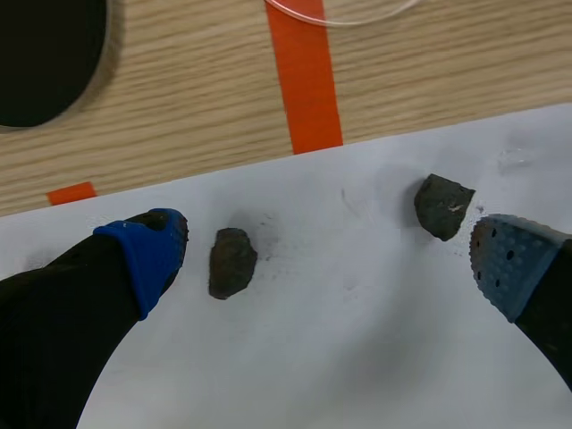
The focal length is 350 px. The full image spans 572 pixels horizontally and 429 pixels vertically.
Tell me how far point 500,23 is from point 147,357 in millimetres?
212

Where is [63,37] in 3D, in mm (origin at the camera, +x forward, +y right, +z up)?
(124, -81, 65)

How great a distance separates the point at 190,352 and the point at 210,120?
0.112 meters

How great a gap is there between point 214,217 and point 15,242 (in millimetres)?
87

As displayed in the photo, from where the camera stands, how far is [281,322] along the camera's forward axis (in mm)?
170

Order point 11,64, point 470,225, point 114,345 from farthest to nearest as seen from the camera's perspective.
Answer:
point 470,225 > point 11,64 > point 114,345

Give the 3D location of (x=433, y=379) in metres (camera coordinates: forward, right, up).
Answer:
(0.186, 0.077, -0.085)

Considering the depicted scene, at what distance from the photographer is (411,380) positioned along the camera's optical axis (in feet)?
0.610

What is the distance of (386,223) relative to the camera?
156 millimetres

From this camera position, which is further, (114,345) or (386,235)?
(386,235)

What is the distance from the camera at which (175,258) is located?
11.0 cm

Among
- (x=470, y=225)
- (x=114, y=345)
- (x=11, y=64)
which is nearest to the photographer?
(x=114, y=345)

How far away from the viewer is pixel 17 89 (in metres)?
0.128

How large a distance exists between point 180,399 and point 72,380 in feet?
0.430

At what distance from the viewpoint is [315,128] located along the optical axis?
14.2 cm

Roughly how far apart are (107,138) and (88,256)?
79 millimetres

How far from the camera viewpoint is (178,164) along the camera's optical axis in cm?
14.4

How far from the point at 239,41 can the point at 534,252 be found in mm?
117

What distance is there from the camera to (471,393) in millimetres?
191

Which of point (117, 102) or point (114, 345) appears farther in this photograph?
point (117, 102)

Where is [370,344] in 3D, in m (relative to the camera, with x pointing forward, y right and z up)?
(0.177, 0.041, -0.062)

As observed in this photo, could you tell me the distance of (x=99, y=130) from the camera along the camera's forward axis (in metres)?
0.138
